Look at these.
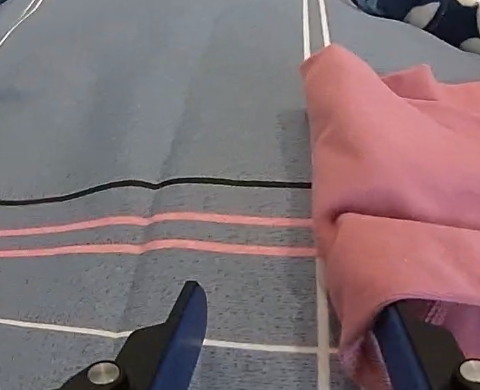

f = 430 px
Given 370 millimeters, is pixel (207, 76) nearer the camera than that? yes
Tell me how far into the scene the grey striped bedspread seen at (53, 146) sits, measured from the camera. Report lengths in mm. 243
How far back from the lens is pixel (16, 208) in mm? 216
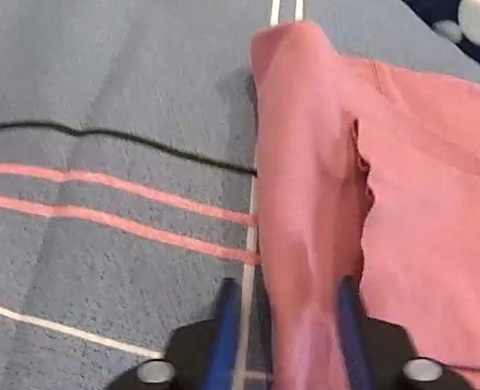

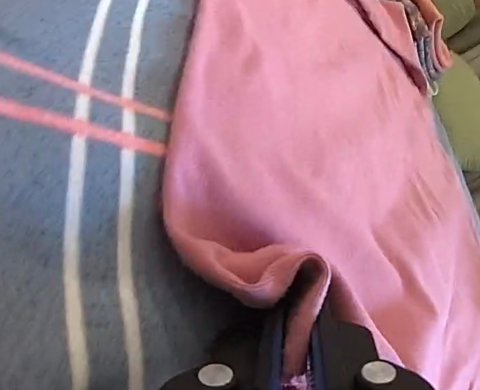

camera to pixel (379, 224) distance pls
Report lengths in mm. 183
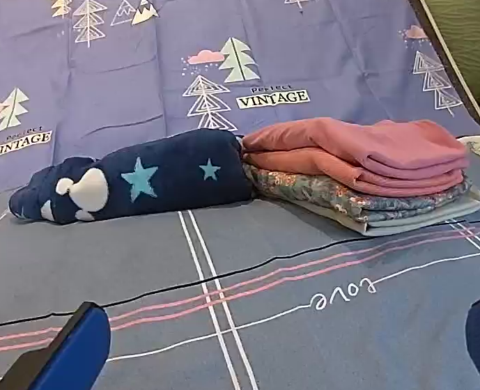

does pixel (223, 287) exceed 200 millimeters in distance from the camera yes
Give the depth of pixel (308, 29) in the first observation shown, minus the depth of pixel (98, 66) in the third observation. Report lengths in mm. 173
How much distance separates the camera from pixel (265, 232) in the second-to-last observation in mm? 120
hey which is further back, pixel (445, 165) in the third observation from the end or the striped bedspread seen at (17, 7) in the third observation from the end striped bedspread seen at (17, 7) in the third observation from the end
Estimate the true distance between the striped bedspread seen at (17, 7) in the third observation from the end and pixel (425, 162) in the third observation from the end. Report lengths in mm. 232
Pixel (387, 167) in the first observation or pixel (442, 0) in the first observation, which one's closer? pixel (387, 167) in the first observation
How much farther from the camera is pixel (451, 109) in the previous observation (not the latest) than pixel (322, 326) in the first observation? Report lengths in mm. 1173
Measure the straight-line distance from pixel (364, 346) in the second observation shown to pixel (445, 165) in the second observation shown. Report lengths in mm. 120
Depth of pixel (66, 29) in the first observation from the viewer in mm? 347
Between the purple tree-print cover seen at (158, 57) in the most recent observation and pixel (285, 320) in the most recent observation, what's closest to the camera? pixel (285, 320) in the most recent observation
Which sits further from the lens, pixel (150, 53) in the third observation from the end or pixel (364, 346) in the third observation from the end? pixel (150, 53) in the third observation from the end
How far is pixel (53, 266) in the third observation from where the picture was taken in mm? 79
